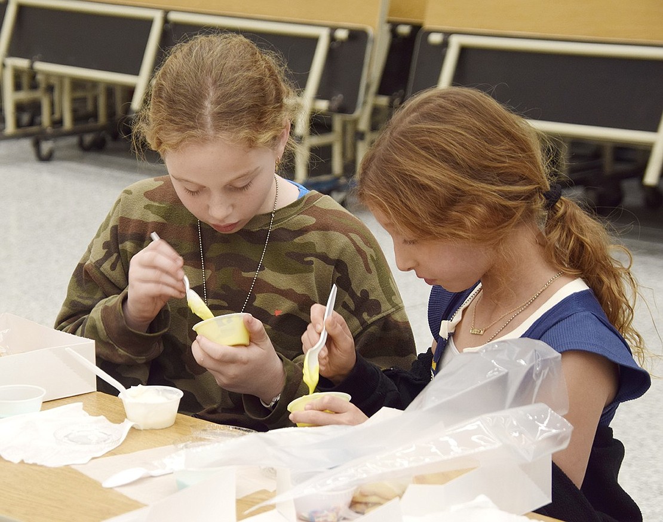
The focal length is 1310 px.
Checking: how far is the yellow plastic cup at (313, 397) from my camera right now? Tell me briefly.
Looks like 1.55 m.
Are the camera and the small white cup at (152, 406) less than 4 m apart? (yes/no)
Yes
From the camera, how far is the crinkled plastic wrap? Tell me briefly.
About 1.37 m from the camera.
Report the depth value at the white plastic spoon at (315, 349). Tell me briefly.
Looks like 1.64 m.
